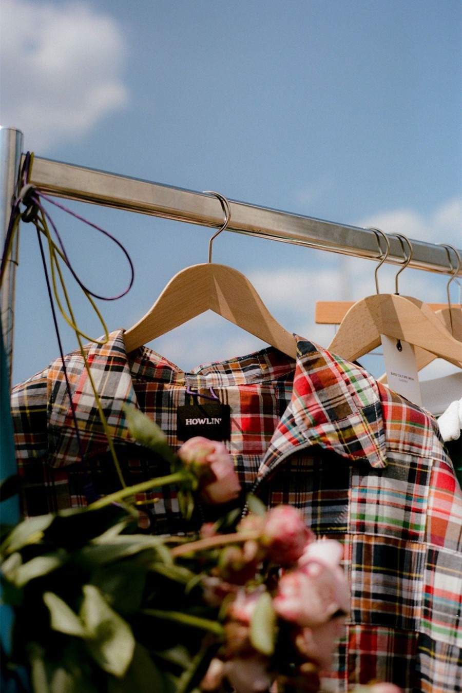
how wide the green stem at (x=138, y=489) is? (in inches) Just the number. 0.3
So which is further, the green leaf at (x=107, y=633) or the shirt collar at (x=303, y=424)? shirt collar
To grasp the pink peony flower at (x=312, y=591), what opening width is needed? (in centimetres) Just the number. 5.8
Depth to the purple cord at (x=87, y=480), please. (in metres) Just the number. 0.858
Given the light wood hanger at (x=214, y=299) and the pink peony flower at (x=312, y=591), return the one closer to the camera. pink peony flower
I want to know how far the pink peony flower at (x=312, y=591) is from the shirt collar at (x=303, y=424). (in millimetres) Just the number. 411
